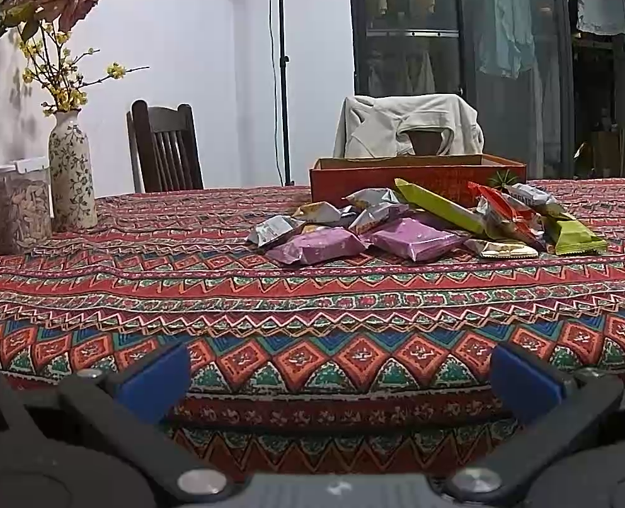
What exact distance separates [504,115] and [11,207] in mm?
2351

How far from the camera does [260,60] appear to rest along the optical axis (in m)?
2.152

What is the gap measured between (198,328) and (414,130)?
4.617ft

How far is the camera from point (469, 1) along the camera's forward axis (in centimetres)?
210.3

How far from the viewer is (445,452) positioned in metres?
0.268

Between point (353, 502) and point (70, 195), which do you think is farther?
point (70, 195)

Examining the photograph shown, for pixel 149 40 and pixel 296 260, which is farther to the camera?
pixel 149 40

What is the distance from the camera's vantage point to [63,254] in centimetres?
53.8

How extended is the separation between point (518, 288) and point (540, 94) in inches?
91.08

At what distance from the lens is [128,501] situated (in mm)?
54

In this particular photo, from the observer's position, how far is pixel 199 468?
66 mm

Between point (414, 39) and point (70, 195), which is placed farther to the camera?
point (414, 39)

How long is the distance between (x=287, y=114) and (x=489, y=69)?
111.2 cm

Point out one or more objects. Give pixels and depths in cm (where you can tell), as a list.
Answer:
- patterned tablecloth [283, 314]: 34.7 cm
- jar [21, 207]: 55.3 cm
- small vase [72, 175]: 65.7 cm
- orange cardboard box [415, 178]

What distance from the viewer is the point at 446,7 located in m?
2.149

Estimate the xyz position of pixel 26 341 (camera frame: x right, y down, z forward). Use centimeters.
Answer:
(-21.0, 6.6, 29.5)

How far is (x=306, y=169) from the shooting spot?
227.9 cm

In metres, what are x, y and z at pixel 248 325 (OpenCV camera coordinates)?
(-0.045, 0.051, 0.329)
